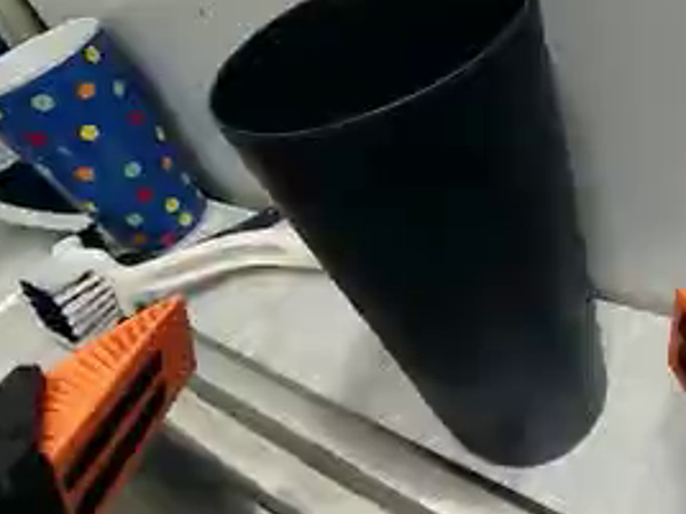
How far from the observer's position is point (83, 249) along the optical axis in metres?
0.380

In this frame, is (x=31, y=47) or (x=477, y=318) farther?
(x=31, y=47)

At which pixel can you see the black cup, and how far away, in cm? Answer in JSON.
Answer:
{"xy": [441, 208], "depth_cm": 13.9}

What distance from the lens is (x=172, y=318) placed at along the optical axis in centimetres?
18.8

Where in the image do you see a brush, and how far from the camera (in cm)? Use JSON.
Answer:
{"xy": [236, 262], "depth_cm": 37.2}

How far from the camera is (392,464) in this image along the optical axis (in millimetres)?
258

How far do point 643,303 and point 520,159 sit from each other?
0.491 feet

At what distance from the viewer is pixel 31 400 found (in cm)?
13.7

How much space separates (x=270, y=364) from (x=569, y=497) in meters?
0.158

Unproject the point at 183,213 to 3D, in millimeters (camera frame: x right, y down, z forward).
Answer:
(-107, -31, 435)

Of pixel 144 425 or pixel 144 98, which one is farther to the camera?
pixel 144 98

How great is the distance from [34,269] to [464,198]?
1.039ft

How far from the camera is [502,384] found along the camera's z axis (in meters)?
0.193

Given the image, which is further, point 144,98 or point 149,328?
point 144,98

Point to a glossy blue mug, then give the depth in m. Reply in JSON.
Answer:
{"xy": [98, 144], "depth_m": 0.378}

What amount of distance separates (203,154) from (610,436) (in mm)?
315

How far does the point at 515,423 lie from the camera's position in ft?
0.688

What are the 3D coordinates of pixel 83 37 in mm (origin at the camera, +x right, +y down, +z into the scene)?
(-157, -135, 380)

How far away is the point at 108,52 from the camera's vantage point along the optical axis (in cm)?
37.3

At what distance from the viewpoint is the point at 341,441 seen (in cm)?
27.6
